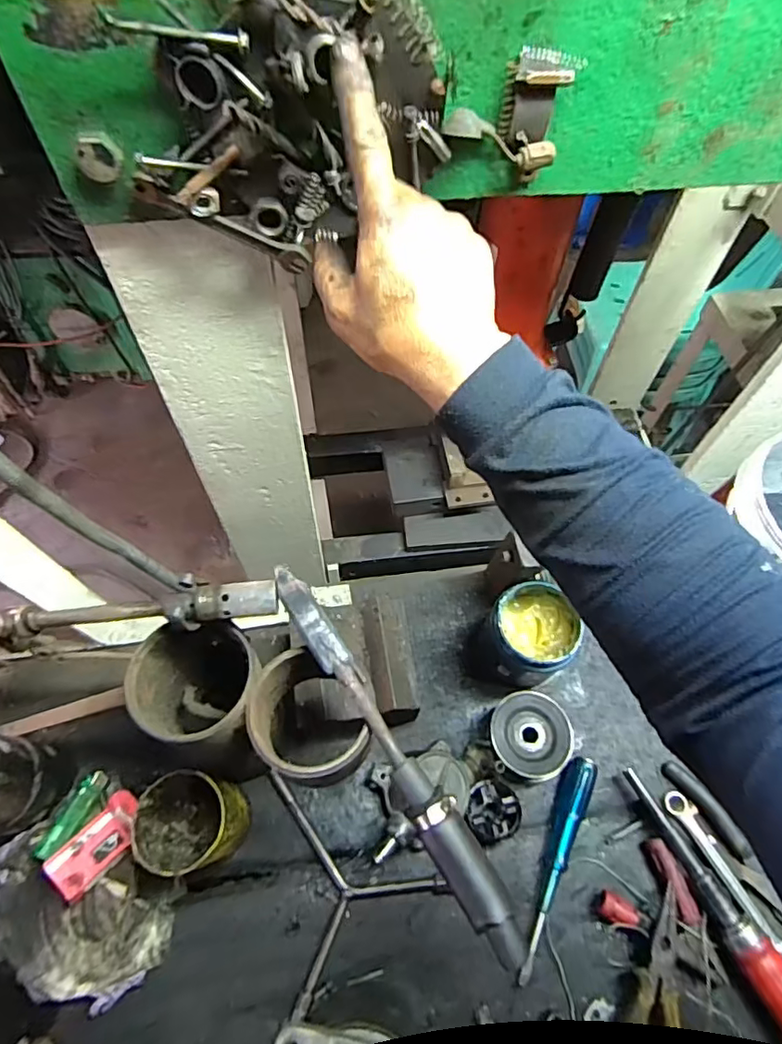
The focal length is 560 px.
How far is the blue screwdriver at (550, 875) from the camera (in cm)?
53.5
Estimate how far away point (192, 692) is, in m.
0.416
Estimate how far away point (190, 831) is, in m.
0.461
